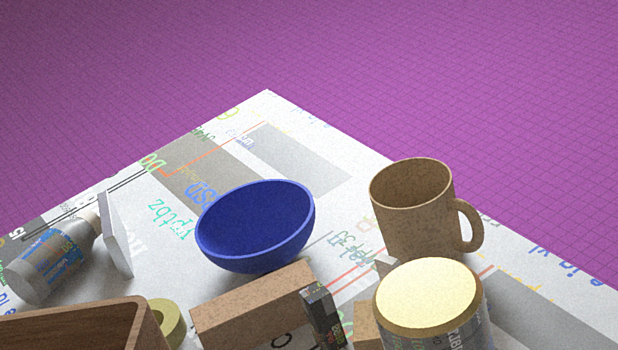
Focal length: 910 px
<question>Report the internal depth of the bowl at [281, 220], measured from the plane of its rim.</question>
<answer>0.046 metres.</answer>
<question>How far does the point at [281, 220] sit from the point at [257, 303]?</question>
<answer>0.143 metres.</answer>
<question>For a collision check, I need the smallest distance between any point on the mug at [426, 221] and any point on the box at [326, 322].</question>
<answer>0.077 metres.</answer>
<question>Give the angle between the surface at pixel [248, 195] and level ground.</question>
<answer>75°.</answer>
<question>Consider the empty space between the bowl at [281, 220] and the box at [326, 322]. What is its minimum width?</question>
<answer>0.075 metres.</answer>
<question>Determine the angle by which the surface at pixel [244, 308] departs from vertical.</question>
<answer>89°.</answer>
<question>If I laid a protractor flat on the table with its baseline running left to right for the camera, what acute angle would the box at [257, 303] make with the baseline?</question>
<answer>20°.</answer>
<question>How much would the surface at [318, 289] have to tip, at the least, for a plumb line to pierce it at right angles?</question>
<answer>0°.</answer>
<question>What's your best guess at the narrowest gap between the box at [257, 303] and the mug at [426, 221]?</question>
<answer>0.068 metres.</answer>
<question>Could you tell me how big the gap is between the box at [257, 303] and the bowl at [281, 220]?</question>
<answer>0.017 metres.</answer>
